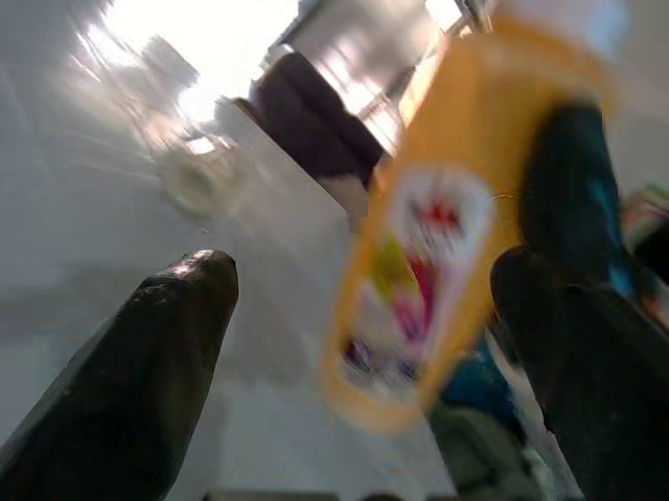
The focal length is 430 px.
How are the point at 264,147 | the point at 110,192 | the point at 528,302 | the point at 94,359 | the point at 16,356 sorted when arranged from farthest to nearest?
the point at 264,147 > the point at 110,192 > the point at 16,356 > the point at 528,302 > the point at 94,359

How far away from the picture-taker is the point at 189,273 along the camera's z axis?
8.2 cm

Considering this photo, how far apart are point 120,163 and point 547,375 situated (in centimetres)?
35.6

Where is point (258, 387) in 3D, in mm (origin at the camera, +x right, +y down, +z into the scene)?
(-54, 95, 289)

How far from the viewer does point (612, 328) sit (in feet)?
0.215

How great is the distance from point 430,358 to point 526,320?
0.087 m

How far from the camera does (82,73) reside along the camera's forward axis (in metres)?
0.401

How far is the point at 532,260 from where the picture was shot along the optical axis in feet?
0.314

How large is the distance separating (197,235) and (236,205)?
12.1 centimetres

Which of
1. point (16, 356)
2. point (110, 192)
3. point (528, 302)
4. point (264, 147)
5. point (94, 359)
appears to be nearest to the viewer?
point (94, 359)

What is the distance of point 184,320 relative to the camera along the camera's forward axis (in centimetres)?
7.1

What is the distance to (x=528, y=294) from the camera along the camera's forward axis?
0.285ft

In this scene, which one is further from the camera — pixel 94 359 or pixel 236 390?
pixel 236 390

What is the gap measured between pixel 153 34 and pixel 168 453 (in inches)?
30.75

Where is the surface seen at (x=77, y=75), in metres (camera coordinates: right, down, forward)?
(-0.240, -0.161, 0.391)

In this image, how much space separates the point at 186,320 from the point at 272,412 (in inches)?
9.21

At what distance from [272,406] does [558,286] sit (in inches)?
9.73

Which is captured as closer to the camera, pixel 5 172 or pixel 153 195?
pixel 5 172

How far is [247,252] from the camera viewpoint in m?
0.419

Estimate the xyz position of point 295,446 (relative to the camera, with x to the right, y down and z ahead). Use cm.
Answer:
(-2.8, 13.0, 27.9)

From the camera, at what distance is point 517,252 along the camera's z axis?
103 millimetres

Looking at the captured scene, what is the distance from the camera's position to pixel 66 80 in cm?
36.7

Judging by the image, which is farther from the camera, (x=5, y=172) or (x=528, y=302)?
(x=5, y=172)
